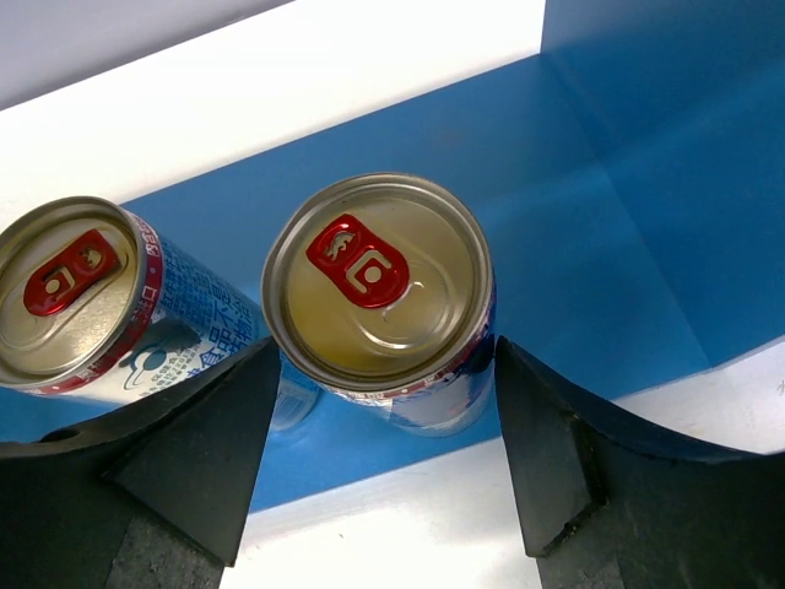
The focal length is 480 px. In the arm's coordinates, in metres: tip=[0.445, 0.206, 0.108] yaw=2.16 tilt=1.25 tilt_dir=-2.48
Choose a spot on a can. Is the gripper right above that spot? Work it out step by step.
Can: pixel (380, 287)
Going straight down, the gripper lands at: (385, 351)
Error right in the image ≈ 0.012 m
Error up in the image ≈ 0.000 m
Image right, in the arm's axes = (cos(yaw), sin(yaw)) = (cos(2.16), sin(2.16)) = (-0.556, 0.831)
Image up, in the arm's axes = (-sin(yaw), cos(yaw)) = (-0.831, -0.556)
Move = error right × image right + error up × image up = 0.012 × (-0.556, 0.831) + 0.000 × (-0.831, -0.556) = (-0.007, 0.010) m
Goal = tip + move = (0.445, 0.206) + (-0.007, 0.010) = (0.438, 0.216) m
Length of the move = √((-0.007)² + 0.010²) = 0.012 m
Lined up (within 0.02 m)? 0.012 < 0.02, so yes
